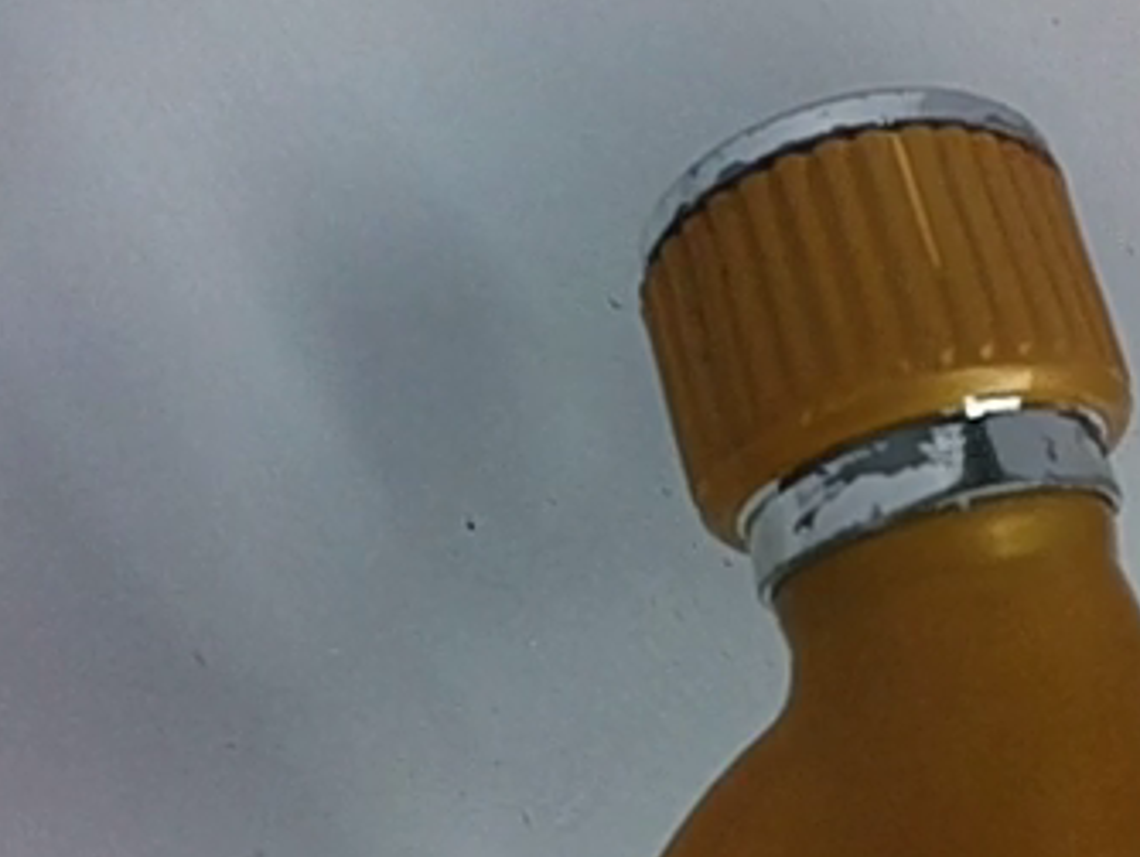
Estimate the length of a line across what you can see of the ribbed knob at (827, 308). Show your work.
Real span ~ 3.3 cm
Edge pixels: (657, 357), (1081, 237)
Apparent span = sqrt((1081 - 657)**2 + (357 - 237)**2) = 441 px
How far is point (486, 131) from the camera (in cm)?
24.6
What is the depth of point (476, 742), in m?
0.216
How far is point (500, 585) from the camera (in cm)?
22.4
